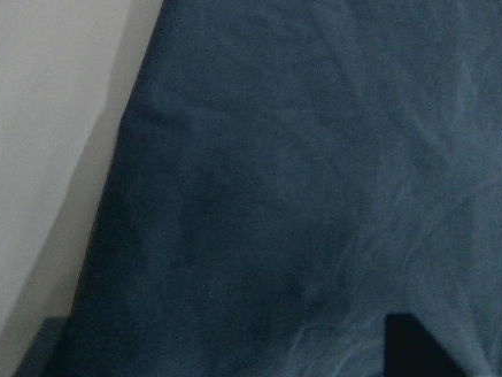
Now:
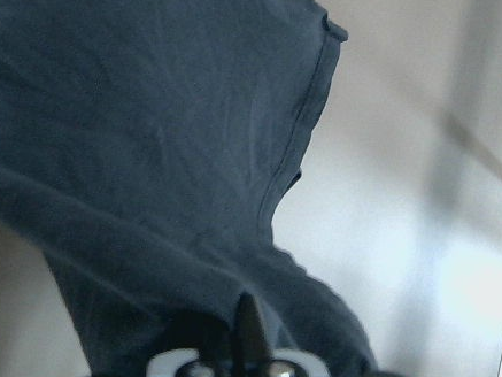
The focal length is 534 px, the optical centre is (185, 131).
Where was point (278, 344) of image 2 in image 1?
out of view
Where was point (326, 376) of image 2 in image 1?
on the gripper
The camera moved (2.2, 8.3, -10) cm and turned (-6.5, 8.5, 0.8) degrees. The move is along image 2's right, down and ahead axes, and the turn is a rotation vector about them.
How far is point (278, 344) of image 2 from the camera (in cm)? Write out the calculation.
In image 1: out of view, so can't triangulate
Depth ≈ 17.8 cm
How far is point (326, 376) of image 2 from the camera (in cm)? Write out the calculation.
In image 1: it moves with the camera, so can't triangulate
Depth ≈ 11.8 cm
